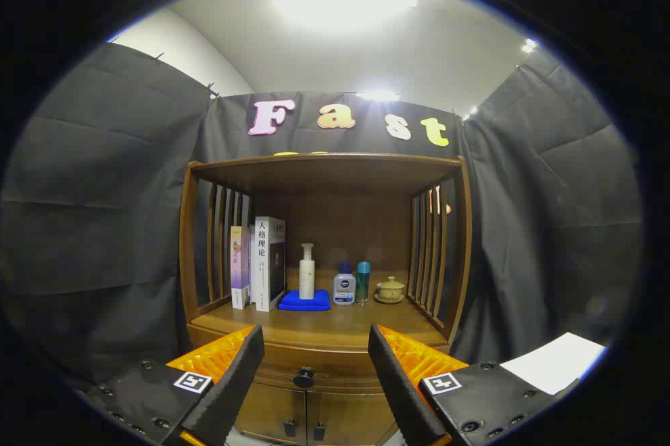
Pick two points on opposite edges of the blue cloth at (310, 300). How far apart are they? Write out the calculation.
Physical size ≈ 12.7 cm
Endpoints: (281, 300), (329, 300)
Apparent size = 329 - 281 = 48 px
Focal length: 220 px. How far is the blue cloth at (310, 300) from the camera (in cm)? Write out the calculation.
Depth = focal length × physical size / apparent size = 220 × 12.7 / 48 = 58.2 cm
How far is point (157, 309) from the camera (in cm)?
75.6
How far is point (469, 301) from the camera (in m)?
0.900
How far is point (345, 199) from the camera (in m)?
0.700
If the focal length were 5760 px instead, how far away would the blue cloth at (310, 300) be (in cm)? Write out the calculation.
Depth = focal length × physical size / apparent size = 5760 × 12.7 / 48 = 1524.0 cm
